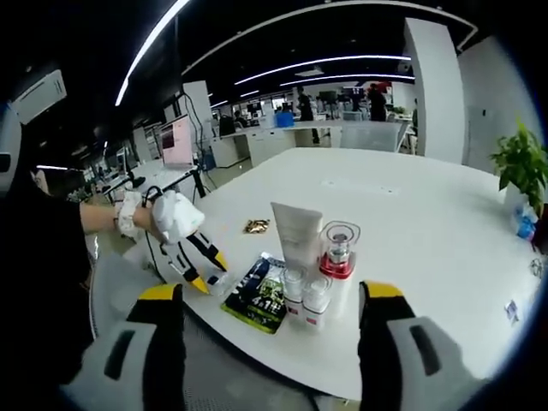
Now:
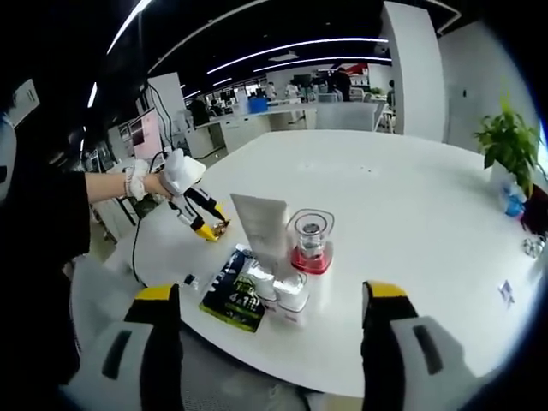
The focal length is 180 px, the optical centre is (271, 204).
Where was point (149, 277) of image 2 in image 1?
[171, 276]
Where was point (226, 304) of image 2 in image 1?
[248, 306]
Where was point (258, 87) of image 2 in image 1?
[284, 101]
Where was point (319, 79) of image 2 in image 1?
[344, 96]
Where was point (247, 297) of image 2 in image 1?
[269, 301]
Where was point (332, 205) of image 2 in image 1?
[357, 220]
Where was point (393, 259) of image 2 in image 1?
[407, 274]
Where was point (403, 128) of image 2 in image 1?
[425, 149]
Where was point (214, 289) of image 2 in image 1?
[237, 292]
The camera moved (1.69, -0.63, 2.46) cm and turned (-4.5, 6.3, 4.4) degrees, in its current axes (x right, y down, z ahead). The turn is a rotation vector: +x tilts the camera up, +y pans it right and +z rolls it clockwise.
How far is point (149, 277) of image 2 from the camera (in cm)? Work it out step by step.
Same point in image 1: (171, 276)
Lens distortion: too large to triangulate
Depth: about 32.3 cm
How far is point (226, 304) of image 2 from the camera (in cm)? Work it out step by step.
Same point in image 1: (248, 306)
Lens distortion: too large to triangulate
Depth: about 25.6 cm
